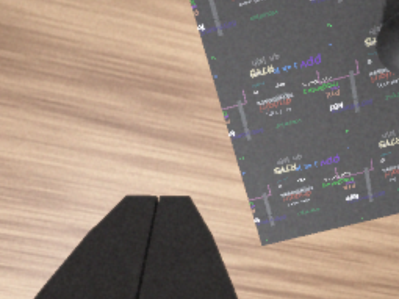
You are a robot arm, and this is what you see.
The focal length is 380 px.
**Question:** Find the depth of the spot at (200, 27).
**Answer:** I'd say 16.8 cm.

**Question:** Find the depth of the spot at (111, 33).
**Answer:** I'd say 19.5 cm.

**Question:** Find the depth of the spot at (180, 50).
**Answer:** I'd say 19.8 cm.

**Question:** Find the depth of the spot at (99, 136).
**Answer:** I'd say 22.4 cm.

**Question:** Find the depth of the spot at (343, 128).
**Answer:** I'd say 19.2 cm.

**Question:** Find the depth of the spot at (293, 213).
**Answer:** I'd say 21.7 cm.

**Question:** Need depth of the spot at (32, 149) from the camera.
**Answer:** Close to 22.8 cm.

